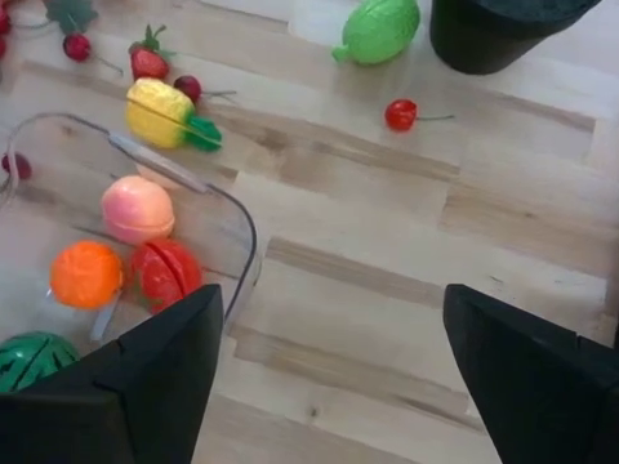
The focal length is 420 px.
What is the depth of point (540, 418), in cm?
7.3
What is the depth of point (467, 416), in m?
0.317
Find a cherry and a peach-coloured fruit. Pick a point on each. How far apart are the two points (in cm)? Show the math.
Cherry: at (400, 114), depth ≈ 33.9 cm
Peach-coloured fruit: at (137, 209), depth ≈ 30.5 cm
Offset across the image ≈ 21.5 cm
Depth offset = 33.9 − 30.5 = 3.4 cm
Straight-line distance = √(offset across the image² + depth offset²) = √(21.5² + 3.4²) = 21.8 cm
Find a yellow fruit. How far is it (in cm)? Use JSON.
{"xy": [159, 111], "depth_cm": 32.3}
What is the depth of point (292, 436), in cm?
31.9
